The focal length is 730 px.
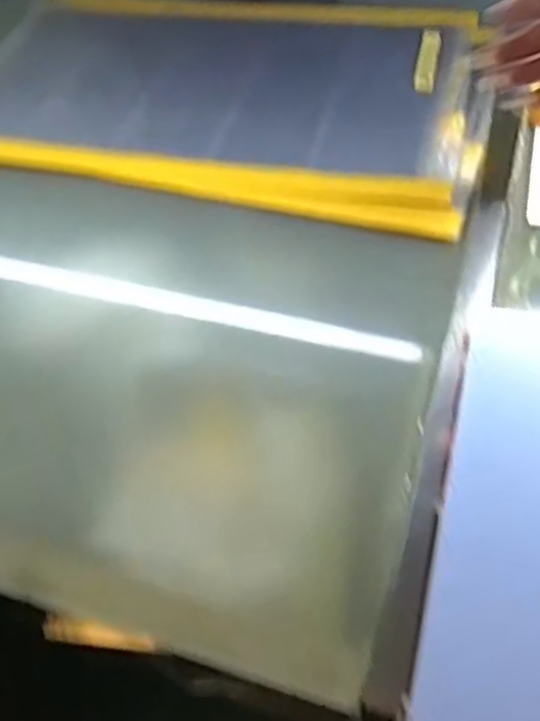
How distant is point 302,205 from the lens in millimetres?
752

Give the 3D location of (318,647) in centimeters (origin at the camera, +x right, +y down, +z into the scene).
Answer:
(3.3, 19.4, 51.1)

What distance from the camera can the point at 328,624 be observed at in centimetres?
52.4

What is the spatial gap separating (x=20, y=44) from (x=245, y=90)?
332 mm

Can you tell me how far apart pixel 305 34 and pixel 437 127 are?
9.19 inches

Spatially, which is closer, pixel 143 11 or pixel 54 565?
pixel 54 565

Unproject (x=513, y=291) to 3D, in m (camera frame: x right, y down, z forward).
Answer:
(0.226, -0.065, 0.672)

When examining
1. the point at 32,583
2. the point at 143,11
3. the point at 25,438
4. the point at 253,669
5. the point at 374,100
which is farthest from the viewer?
the point at 143,11

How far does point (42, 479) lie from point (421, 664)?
1.126 feet

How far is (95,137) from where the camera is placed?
2.862 ft

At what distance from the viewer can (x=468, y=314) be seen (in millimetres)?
676

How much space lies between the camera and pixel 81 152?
81.0 cm

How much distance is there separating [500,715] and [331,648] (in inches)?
4.41

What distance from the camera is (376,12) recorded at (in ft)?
3.256

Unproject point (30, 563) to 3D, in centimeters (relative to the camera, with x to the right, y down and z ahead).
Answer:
(-18.4, 15.4, 57.2)

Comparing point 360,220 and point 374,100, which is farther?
point 374,100

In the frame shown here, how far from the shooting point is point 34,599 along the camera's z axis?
21.52 inches

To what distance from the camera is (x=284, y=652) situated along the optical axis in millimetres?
510

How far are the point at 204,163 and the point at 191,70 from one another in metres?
0.201

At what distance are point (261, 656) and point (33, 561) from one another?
0.633 feet

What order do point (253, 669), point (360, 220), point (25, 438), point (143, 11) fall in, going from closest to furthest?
point (253, 669) → point (25, 438) → point (360, 220) → point (143, 11)

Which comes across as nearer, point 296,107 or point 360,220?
point 360,220

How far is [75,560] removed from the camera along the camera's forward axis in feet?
1.890
